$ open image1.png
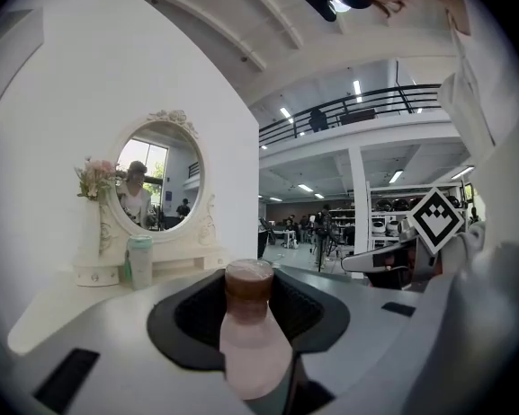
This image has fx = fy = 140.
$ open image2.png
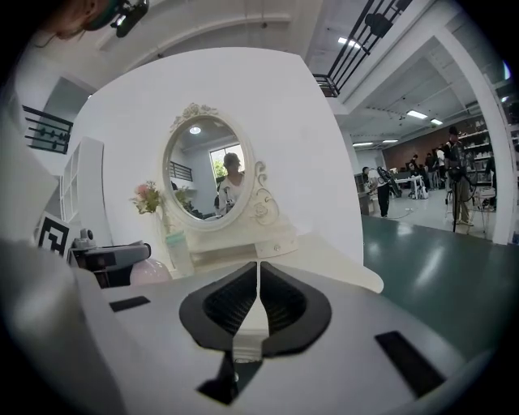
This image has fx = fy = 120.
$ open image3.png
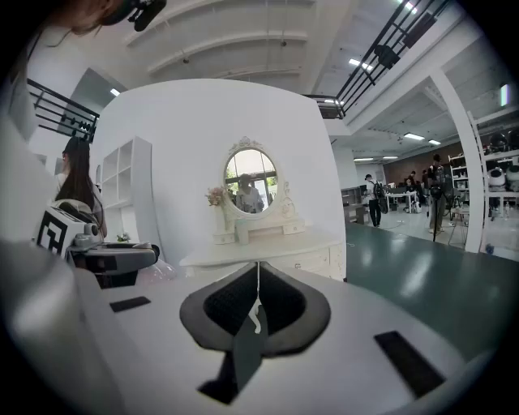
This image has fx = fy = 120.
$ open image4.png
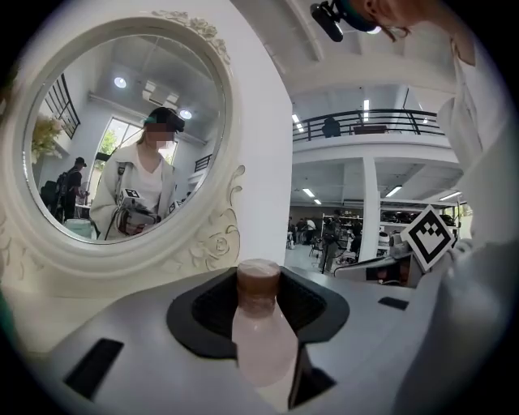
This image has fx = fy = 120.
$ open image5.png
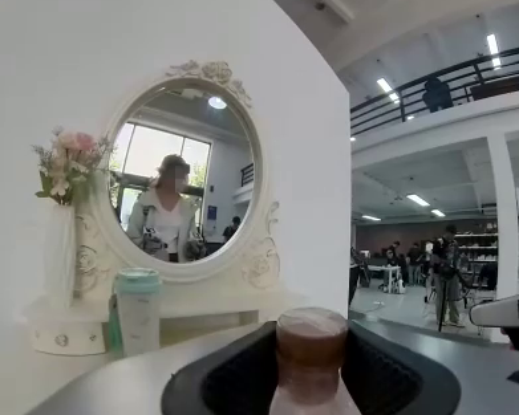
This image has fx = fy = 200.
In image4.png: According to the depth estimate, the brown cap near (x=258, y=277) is 0.09 metres from the camera.
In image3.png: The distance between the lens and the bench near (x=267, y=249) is 0.68 metres.
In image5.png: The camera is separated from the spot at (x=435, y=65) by 2.83 metres.
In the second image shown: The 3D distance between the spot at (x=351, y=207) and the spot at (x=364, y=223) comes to 2.75 metres.
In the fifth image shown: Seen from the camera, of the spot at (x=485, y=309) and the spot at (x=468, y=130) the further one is the spot at (x=468, y=130).
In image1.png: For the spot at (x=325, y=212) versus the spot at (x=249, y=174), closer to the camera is the spot at (x=249, y=174).
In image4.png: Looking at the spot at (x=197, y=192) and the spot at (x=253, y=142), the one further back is the spot at (x=253, y=142).
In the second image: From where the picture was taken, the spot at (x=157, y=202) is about 0.52 metres away.
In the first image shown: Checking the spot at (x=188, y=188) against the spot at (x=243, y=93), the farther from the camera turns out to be the spot at (x=243, y=93).
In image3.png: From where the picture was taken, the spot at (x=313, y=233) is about 0.80 metres away.
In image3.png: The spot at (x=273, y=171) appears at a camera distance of 1.03 metres.
